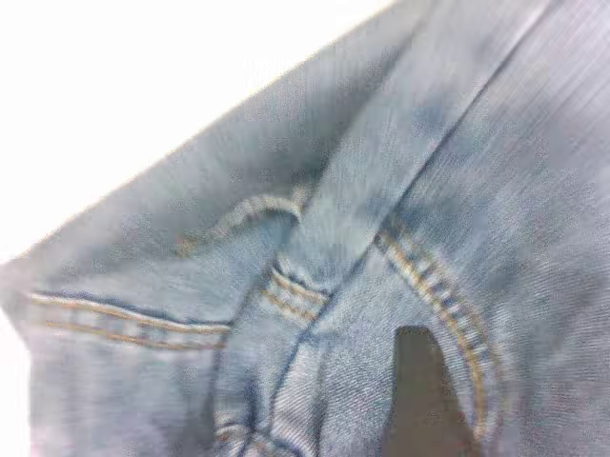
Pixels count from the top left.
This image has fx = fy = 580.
(1) From this vantage point, how far off is point [99, 30]?
Solution: The depth is 0.237 metres.
(2) How far does point [191, 82] lie from the point of view of this shot?
Solution: Maybe 0.234 metres.
(3) Distance of point [70, 200] relative to point [99, 30]?
Solution: Straight line: 0.069 metres.
(4) Say whether point [122, 136] is located less than 0.3 metres from the camera that shot this. Write 1 for yes and 0 for no.
Solution: 1
(5) How far is point [155, 162] from point [122, 136]?
Solution: The distance is about 0.017 metres.
(6) What distance is there between point [197, 138] and point [75, 216]?
Solution: They're about 0.057 metres apart.
